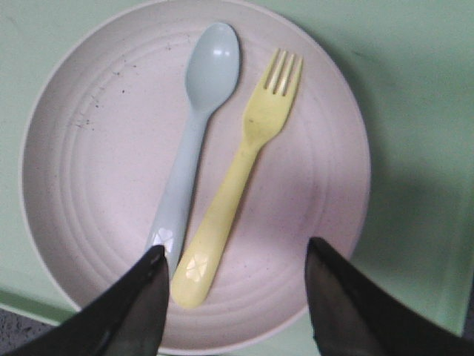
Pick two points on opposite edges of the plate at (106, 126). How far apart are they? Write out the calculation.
True span: about 19.7 cm
Opposite edges: (43, 94), (352, 250)
Span in the image = sqrt((352 - 43)^2 + (250 - 94)^2) = 346 px
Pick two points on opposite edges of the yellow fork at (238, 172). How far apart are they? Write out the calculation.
True span: about 16.0 cm
Opposite edges: (179, 304), (292, 54)
Span in the image = sqrt((292 - 179)^2 + (304 - 54)^2) = 274 px
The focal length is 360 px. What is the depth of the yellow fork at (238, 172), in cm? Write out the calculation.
Distance = focal length * true span / span in the image = 360 * 16.0 / 274 = 21.0 cm
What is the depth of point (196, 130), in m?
0.22
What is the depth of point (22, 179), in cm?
21.2
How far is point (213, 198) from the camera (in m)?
0.22
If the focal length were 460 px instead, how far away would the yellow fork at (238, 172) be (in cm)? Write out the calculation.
Distance = focal length * true span / span in the image = 460 * 16.0 / 274 = 26.9 cm
